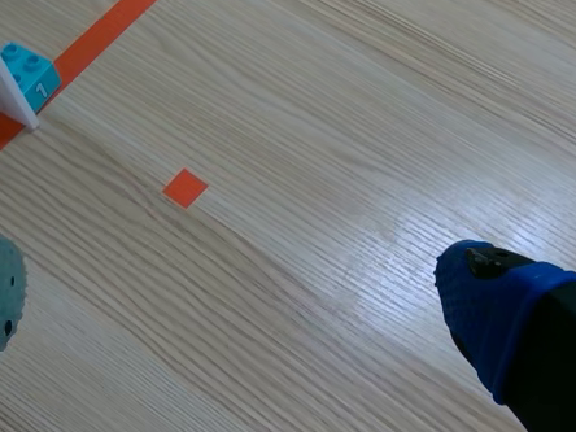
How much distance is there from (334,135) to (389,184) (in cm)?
4.7

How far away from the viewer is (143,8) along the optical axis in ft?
1.162

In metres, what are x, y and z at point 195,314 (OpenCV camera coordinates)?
(-0.051, 0.054, 0.276)

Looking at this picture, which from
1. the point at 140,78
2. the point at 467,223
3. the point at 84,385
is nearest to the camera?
the point at 84,385

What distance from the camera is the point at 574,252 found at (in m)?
0.307

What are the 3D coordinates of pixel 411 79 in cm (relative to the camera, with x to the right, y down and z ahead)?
(8.3, -9.1, 34.7)

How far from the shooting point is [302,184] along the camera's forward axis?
0.311 m

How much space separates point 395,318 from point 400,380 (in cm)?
3.4

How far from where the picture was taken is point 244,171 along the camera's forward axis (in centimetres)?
31.2

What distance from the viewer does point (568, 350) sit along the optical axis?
78 millimetres

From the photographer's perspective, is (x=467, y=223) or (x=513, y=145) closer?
(x=467, y=223)

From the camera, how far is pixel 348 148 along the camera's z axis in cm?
32.3

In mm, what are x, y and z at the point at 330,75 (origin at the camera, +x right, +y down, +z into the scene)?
(28, -93, 344)

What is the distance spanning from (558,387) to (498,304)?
17 mm

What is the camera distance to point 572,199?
1.054 feet

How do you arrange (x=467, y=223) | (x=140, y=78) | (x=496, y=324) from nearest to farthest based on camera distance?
(x=496, y=324), (x=467, y=223), (x=140, y=78)

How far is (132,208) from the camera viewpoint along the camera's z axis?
29.7cm

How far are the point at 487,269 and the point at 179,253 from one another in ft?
0.715

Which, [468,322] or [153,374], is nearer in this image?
[468,322]

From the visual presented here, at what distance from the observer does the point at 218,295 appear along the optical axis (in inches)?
11.07

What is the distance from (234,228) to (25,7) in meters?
0.217

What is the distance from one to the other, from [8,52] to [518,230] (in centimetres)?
32.7
